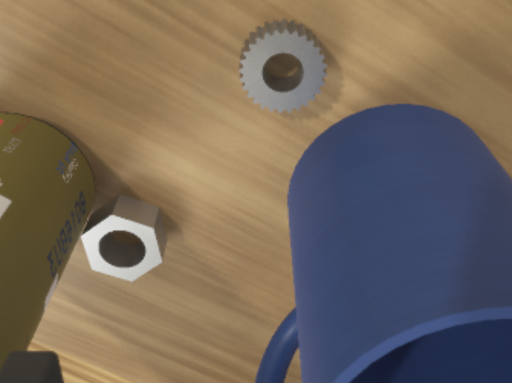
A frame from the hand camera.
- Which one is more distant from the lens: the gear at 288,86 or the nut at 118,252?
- the nut
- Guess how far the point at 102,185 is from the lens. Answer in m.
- Estimated at 0.208 m.
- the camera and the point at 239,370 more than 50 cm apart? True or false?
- false
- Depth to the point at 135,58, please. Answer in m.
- Depth: 0.183 m.
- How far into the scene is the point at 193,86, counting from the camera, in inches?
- It's roughly 7.4 in from the lens.
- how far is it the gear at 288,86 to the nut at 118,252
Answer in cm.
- About 9.1 cm apart.
